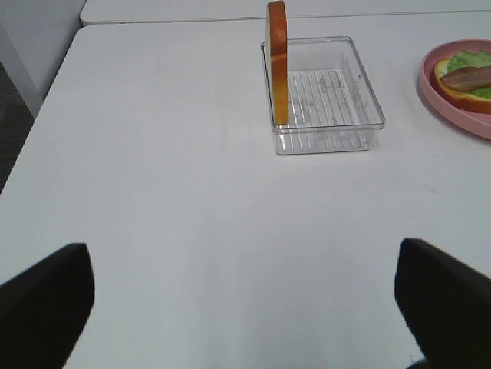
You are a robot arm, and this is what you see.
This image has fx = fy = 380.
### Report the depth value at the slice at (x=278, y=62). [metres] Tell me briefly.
Depth: 0.443m.

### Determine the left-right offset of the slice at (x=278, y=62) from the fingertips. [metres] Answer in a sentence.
That's 0.045m right.

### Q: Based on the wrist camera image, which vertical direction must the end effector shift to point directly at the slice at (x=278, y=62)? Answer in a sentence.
I'd say up.

